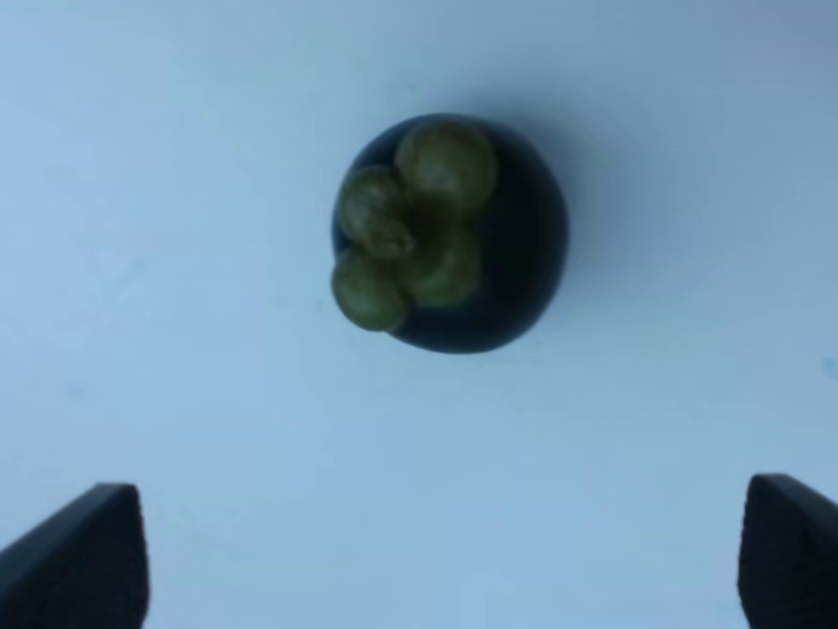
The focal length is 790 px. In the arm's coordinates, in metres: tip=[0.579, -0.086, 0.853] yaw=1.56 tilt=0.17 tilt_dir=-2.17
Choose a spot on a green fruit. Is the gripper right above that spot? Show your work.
Green fruit: at (371, 298)
Going straight down, the gripper lands at: (480, 352)
Offset right in the picture ≈ -0.025 m
Offset up in the picture ≈ 0.017 m
Picture right, in the arm's axes = (cos(yaw), sin(yaw)) = (cos(1.56), sin(1.56)) = (0.011, 1.000)
Picture up, in the arm's axes = (-sin(yaw), cos(yaw)) = (-1.000, 0.011)
Move = offset right * picture right + offset up * picture up = -0.025 * (0.011, 1.000) + 0.017 * (-1.000, 0.011) = (-0.017, -0.025) m
Goal = tip + move = (0.579, -0.086) + (-0.017, -0.025) = (0.562, -0.111) m
Distance to move = sqrt((-0.017)^2 + (-0.025)^2) = 0.030 m
Lined up (within 0.02 m)? 0.030 >= 0.02, so no
